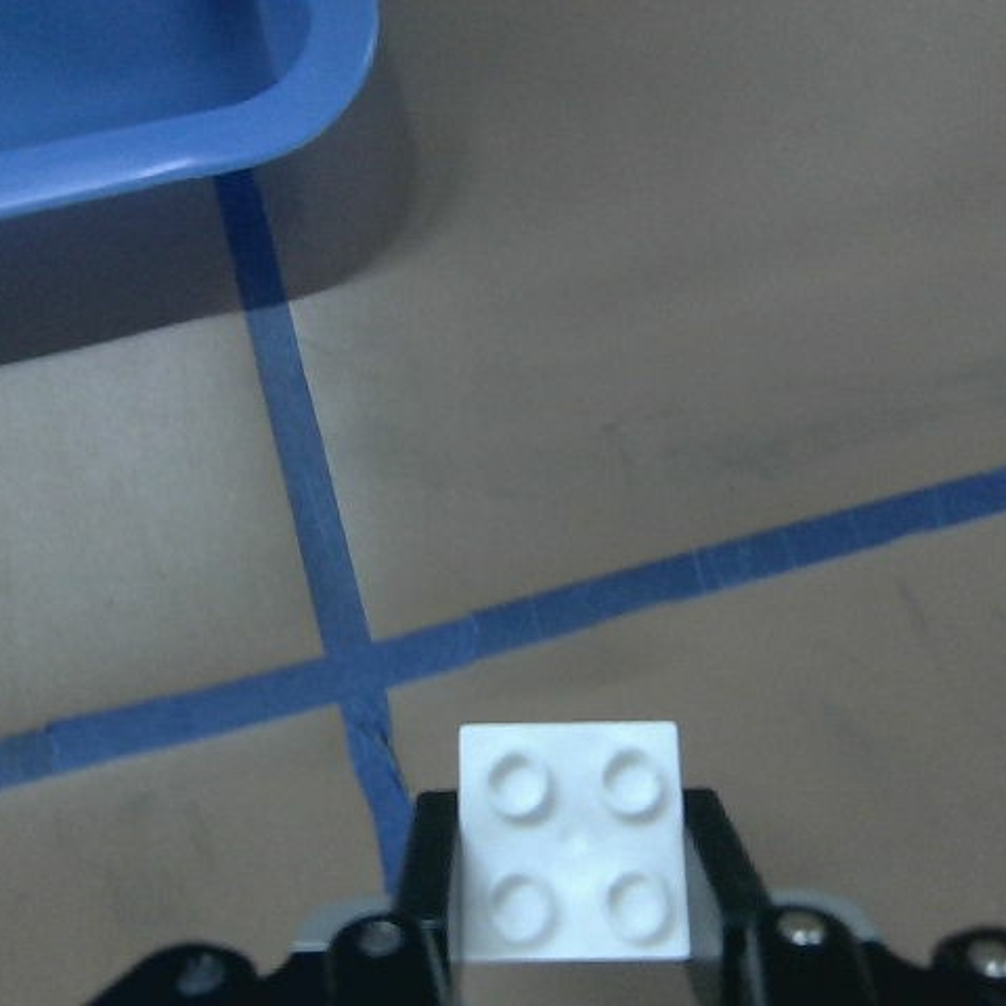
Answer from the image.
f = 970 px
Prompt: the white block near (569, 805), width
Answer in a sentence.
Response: The true width of the white block near (569, 805) is 3.1cm.

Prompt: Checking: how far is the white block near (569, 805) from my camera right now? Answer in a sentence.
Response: The white block near (569, 805) sits 14.0cm from the camera.

